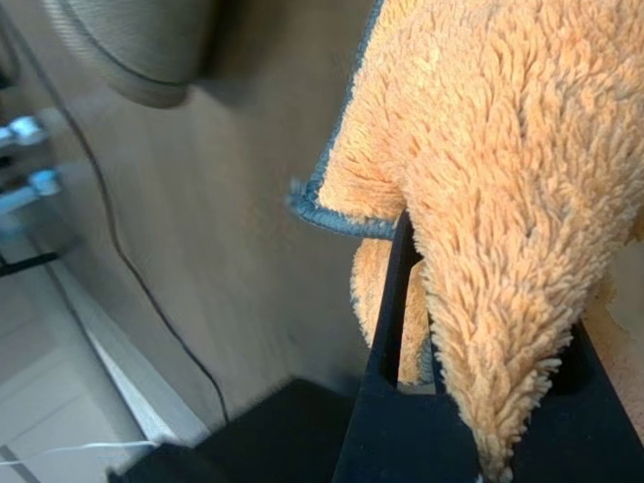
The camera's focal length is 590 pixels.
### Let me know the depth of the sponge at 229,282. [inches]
I can't answer that: there isn't a sponge in the photo.

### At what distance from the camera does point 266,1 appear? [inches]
I'd say 15.4 inches.

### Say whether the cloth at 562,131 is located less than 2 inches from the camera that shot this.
No

